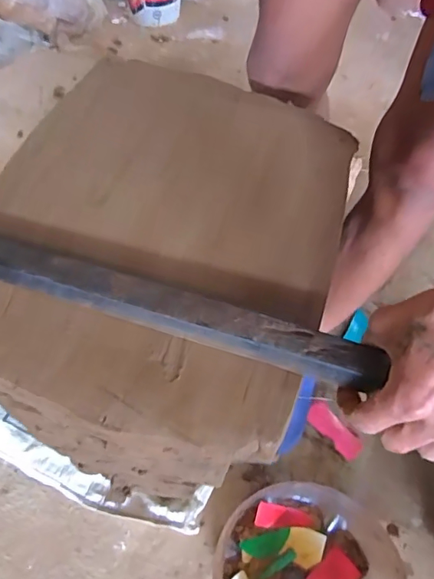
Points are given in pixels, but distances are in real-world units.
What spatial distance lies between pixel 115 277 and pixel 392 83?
4.276ft

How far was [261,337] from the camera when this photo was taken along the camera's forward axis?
1.186ft

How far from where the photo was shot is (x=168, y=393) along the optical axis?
35.8cm

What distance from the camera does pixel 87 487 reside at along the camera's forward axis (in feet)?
2.441

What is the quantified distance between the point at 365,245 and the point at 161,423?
384 millimetres

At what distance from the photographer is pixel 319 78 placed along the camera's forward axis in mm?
622

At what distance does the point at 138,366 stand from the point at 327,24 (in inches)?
17.95

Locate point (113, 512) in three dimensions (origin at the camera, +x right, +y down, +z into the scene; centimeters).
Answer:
(-17.0, 35.3, 72.9)

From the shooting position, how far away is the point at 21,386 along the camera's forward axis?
350 mm

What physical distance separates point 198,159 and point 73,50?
1193 millimetres

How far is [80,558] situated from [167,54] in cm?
139.3

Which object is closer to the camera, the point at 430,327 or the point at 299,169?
the point at 430,327

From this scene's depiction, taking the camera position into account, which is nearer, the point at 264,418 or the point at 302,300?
the point at 264,418

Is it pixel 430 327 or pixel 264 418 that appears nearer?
pixel 430 327

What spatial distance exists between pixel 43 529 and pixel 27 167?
57.4 cm

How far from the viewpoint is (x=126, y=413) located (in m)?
0.350

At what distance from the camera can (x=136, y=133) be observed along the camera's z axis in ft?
1.605

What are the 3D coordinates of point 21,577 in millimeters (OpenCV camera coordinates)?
(-298, 432, 673)

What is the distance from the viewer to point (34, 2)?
1.282 m

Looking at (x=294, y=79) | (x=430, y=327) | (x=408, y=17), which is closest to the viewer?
(x=430, y=327)

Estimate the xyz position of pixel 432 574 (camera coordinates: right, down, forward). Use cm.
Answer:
(31.4, 42.7, 75.5)

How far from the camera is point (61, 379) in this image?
356 mm

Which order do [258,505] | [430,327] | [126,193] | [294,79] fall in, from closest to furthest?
[430,327], [126,193], [294,79], [258,505]
